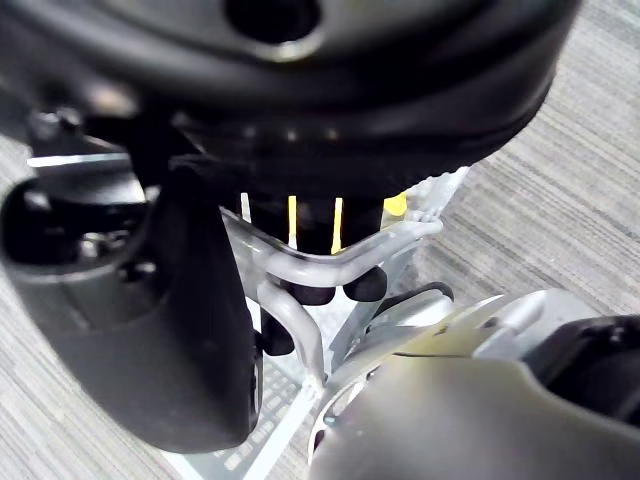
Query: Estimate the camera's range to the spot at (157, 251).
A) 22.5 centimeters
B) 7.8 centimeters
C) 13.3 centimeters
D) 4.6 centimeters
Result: D
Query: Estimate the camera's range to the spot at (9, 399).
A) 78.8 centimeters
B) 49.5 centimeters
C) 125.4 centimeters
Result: A
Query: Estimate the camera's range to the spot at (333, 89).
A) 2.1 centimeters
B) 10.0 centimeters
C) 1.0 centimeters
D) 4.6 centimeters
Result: D
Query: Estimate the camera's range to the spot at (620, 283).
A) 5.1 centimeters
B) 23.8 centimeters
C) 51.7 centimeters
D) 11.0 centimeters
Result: C
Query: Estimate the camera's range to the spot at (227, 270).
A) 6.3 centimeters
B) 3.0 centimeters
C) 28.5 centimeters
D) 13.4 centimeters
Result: A
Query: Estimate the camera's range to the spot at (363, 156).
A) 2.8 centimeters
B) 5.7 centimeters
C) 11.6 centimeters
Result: B
